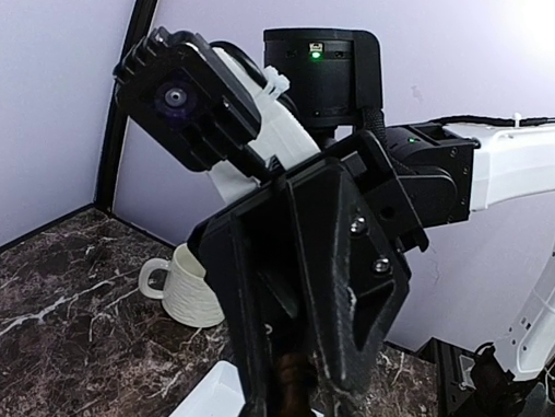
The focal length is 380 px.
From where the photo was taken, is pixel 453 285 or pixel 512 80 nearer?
pixel 512 80

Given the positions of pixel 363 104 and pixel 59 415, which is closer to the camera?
pixel 363 104

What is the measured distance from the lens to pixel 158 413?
35.6 centimetres

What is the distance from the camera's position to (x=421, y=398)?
48.9cm

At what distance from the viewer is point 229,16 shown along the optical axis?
58.5 centimetres

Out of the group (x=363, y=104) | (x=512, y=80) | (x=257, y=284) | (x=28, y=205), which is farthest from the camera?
(x=28, y=205)

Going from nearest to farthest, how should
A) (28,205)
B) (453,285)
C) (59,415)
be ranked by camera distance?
(59,415)
(28,205)
(453,285)

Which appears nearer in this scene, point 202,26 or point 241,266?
point 241,266

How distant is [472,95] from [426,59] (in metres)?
0.09

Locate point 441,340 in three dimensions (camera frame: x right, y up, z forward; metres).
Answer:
(0.316, -0.254, 0.644)

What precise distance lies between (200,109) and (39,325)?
1.382 feet

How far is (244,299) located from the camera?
0.382ft

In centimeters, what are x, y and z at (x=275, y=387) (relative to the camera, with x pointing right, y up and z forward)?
(-0.1, -4.7, 9.0)

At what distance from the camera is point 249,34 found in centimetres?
58.6

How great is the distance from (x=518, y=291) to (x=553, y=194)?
0.621 ft

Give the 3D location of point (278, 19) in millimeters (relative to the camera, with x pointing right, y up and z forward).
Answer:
(-1, 310, 564)

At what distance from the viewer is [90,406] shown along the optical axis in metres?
0.33

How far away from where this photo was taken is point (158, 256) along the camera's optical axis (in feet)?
2.04

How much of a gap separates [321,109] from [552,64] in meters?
0.50

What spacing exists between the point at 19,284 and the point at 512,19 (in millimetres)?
829

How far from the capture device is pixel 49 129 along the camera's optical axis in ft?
1.76

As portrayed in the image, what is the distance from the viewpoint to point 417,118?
546 mm

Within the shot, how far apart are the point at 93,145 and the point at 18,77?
0.817 feet
